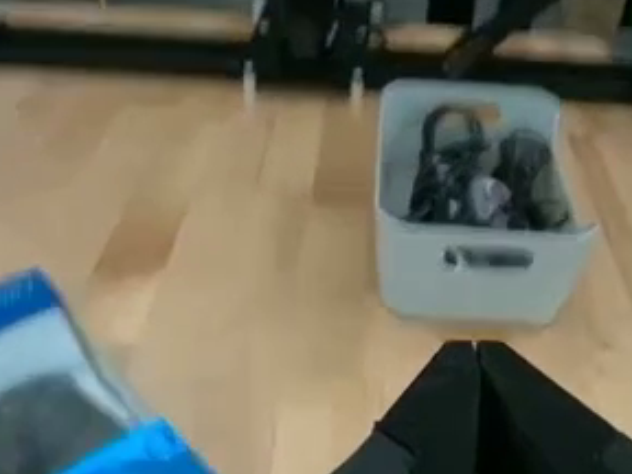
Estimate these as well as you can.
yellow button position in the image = Yellow button not found
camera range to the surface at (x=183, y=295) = 49 cm
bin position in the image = (x=468, y=273)
